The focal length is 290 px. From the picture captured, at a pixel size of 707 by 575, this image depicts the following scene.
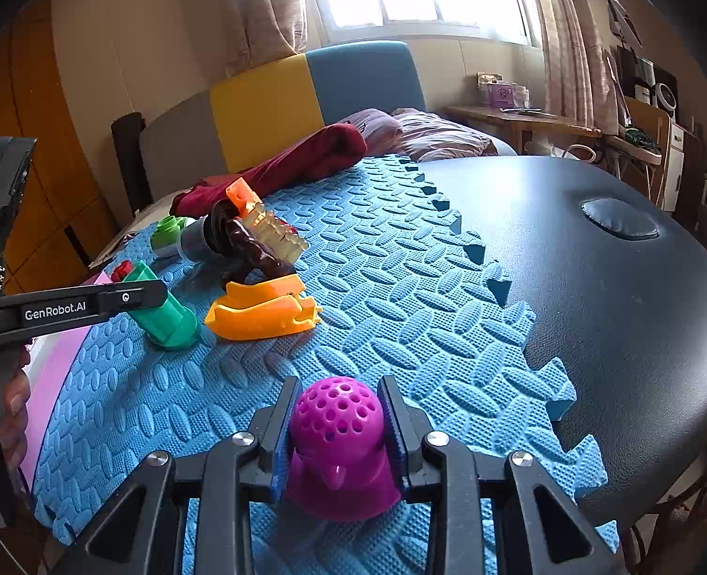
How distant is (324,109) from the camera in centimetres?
85.8

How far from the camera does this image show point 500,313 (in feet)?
0.505

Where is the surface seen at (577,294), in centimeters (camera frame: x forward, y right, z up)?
(16.9, 17.0, -0.2)

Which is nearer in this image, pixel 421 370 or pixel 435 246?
pixel 421 370

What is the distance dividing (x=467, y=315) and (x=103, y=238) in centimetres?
167.6

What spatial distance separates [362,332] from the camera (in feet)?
0.531

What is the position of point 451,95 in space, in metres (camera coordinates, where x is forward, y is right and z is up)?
(1.093, 0.475, 0.921)

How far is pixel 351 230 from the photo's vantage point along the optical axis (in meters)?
0.263

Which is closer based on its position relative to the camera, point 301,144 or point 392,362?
point 392,362

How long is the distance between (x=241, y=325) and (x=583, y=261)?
28.3 centimetres

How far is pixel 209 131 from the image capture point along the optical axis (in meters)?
0.854

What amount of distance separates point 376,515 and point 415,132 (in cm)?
68.8

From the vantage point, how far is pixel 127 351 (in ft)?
0.613

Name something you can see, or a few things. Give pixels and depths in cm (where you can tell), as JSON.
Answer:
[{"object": "purple perforated toy", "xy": [341, 444], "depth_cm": 7.6}, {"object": "desk", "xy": [627, 308]}, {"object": "black padded counter", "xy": [603, 299]}]

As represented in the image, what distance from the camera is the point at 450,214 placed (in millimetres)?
260

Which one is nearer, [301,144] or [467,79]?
[301,144]

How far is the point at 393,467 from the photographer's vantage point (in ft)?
0.235

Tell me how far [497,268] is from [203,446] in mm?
216
